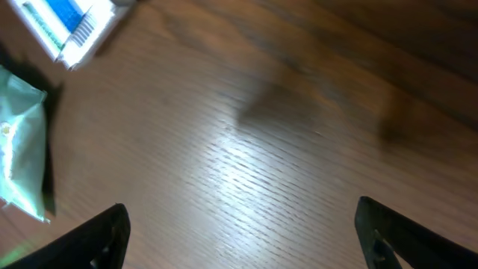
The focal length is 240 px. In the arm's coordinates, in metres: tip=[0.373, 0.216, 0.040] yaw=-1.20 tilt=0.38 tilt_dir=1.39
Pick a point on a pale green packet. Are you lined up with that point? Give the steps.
Pale green packet: pixel (22, 114)
Going straight down, the gripper lands at: (264, 174)
Gap right in the picture ~ -0.163 m
Gap up in the picture ~ 0.030 m
Picture right, in the arm's axes = (cos(yaw), sin(yaw)) = (cos(-1.20), sin(-1.20)) = (0.362, -0.932)
Picture up, in the arm's axes = (-sin(yaw), cos(yaw)) = (0.932, 0.362)
Move = gap right * picture right + gap up * picture up = -0.163 * (0.362, -0.932) + 0.030 * (0.932, 0.362) = (-0.031, 0.163) m
Goal = tip + move = (0.373, 0.216) + (-0.031, 0.163) = (0.342, 0.379) m
Length of the move = sqrt((-0.031)**2 + 0.163**2) = 0.166 m
Lined up (within 0.02 m)? 0.166 >= 0.02, so no
